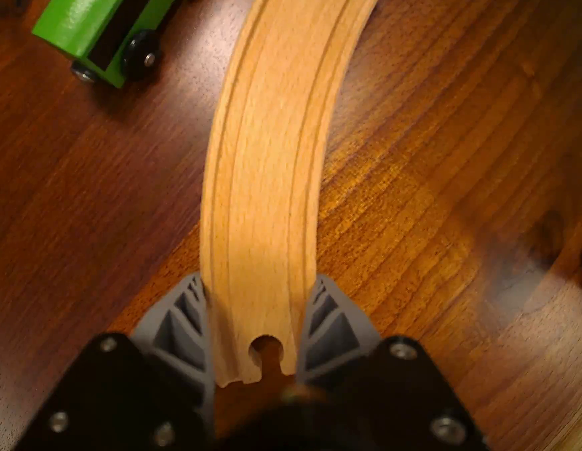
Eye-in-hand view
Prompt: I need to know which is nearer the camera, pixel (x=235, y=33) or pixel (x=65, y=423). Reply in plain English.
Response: It looks like pixel (x=65, y=423) is nearer.

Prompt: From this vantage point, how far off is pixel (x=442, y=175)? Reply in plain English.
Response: 0.127 m, roughly.

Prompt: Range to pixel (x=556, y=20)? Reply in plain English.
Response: That's 0.125 m.

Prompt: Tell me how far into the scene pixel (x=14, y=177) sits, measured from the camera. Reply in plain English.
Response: About 0.112 m.

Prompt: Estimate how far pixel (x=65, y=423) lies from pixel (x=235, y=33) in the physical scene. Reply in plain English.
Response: Just about 0.130 m.

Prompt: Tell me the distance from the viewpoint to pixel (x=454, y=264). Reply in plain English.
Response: Close to 0.131 m.

